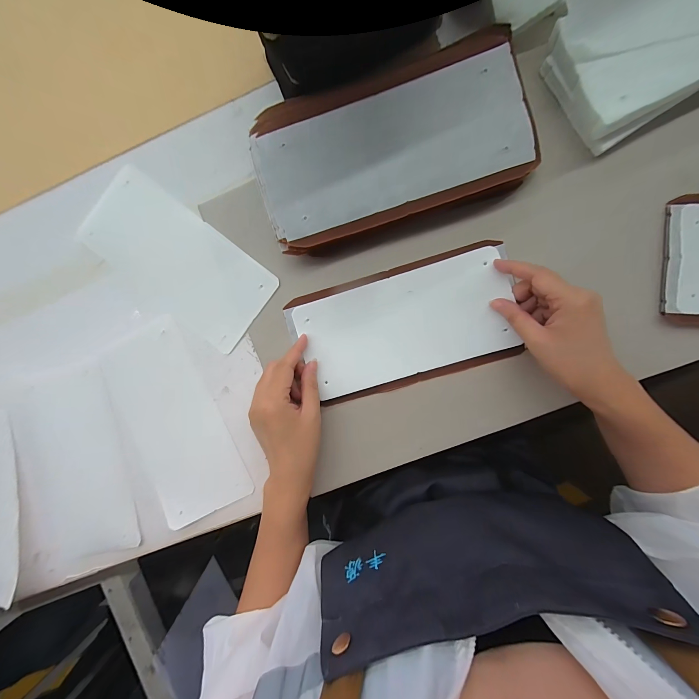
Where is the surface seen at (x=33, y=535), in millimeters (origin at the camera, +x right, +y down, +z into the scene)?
(-395, 232, 377)

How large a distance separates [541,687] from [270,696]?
170mm

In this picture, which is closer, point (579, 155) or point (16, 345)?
point (579, 155)

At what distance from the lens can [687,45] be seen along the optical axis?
0.877 ft

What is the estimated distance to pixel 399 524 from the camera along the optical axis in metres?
0.285

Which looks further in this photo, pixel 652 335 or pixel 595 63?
pixel 652 335

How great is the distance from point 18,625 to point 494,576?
855 millimetres

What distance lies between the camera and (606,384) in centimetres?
25.4

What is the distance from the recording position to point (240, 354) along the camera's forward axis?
0.359 metres

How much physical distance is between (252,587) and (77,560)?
24.3 cm

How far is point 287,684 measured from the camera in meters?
0.209

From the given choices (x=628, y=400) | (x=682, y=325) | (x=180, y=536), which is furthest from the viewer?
(x=180, y=536)

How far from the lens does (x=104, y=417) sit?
370mm

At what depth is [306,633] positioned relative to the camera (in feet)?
0.779

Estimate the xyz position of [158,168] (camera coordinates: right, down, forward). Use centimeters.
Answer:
(-22.1, -21.0, 34.9)

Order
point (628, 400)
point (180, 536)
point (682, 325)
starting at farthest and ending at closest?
point (180, 536) > point (682, 325) > point (628, 400)

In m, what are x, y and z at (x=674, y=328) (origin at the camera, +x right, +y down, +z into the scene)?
(0.330, -0.021, 0.306)

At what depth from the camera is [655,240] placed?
1.025ft

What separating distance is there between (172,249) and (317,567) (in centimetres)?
37.9

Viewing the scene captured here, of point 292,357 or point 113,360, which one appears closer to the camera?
point 292,357

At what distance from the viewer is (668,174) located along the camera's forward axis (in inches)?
11.76

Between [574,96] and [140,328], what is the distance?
1.719 feet

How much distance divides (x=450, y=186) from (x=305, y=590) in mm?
396
